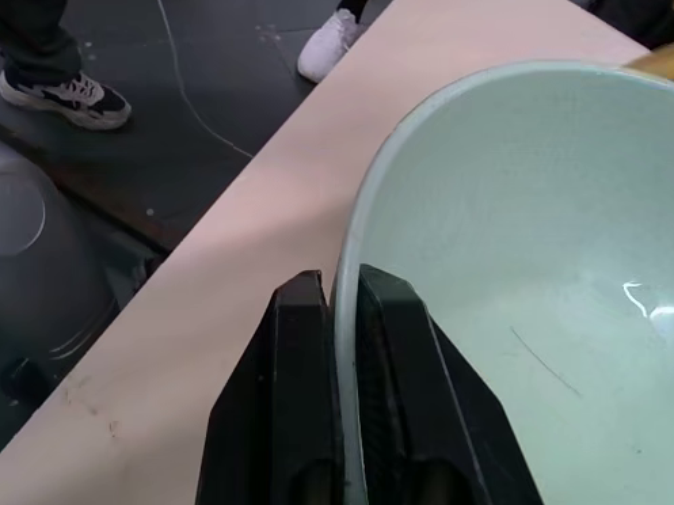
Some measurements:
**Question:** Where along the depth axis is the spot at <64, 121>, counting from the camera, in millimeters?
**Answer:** 1082mm

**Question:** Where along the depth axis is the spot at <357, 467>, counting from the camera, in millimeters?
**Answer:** 72mm

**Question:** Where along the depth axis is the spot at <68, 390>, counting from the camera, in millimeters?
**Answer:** 186mm

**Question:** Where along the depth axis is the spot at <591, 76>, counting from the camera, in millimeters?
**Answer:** 122mm

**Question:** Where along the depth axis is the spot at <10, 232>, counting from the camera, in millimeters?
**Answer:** 350mm

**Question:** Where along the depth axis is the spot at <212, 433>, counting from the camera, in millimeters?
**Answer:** 64mm

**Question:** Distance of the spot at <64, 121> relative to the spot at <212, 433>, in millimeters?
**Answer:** 1197mm

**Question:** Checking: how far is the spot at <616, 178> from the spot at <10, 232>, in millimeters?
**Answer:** 361mm

